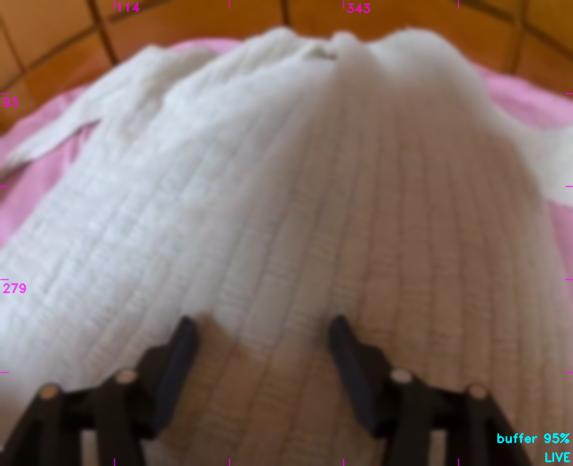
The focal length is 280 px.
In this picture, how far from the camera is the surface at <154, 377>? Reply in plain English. It's about 70 mm away.
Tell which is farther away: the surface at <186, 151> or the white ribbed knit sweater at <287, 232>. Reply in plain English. It's the surface at <186, 151>.
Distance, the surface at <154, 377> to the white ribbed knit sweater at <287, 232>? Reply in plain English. approx 92 mm
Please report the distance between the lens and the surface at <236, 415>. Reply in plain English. Its depth is about 95 mm.
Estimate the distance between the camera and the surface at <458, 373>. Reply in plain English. It's about 92 mm away.
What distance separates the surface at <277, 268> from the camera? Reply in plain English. 129 mm, roughly.
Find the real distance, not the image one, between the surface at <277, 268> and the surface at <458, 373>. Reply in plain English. That's roughly 97 mm.
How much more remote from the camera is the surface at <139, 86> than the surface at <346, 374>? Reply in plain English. My estimate is 160 mm.
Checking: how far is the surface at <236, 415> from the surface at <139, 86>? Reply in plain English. It's about 320 mm.
